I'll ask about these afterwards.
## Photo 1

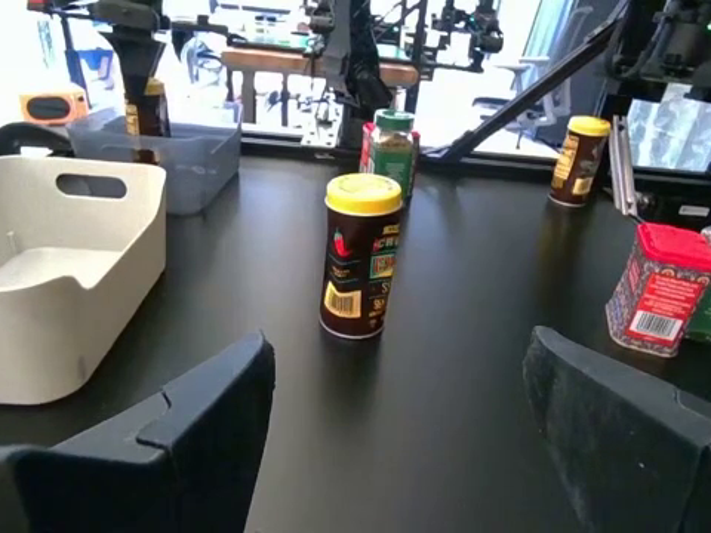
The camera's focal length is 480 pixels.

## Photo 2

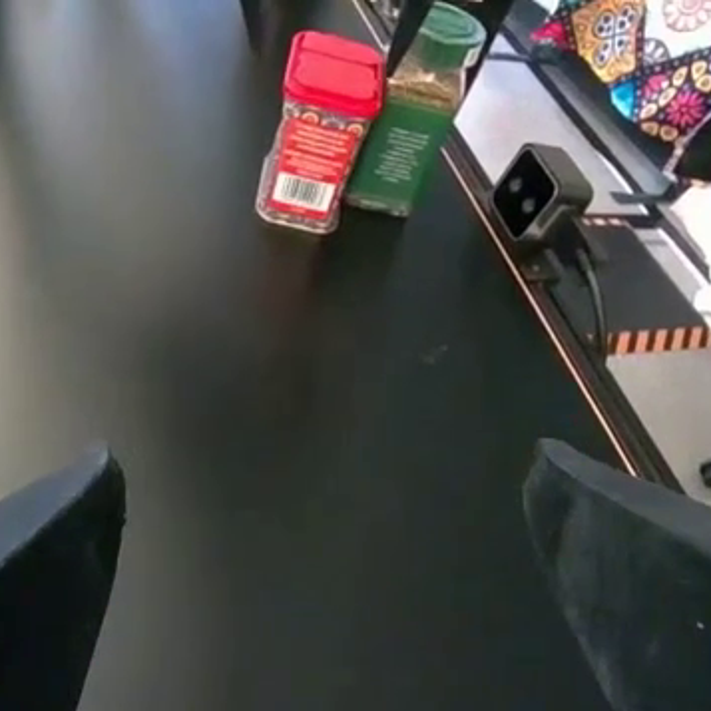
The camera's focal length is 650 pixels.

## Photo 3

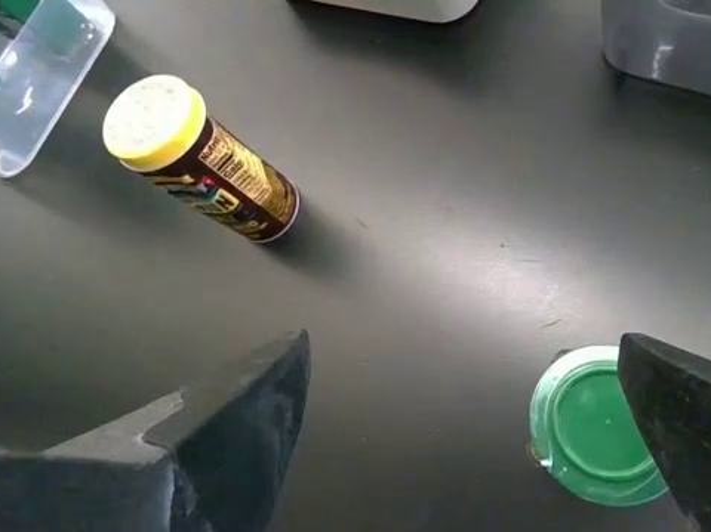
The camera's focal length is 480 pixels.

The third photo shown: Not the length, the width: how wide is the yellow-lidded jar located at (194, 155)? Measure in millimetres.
46
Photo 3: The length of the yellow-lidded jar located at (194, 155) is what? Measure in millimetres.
119
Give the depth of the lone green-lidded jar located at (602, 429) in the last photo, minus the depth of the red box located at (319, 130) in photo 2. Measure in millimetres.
-174
